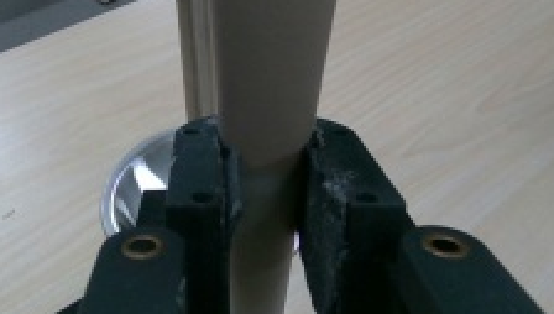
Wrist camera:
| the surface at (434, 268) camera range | 7 cm |
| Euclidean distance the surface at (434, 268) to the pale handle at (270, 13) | 4 cm |
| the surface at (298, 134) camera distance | 9 cm |
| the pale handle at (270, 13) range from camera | 7 cm |
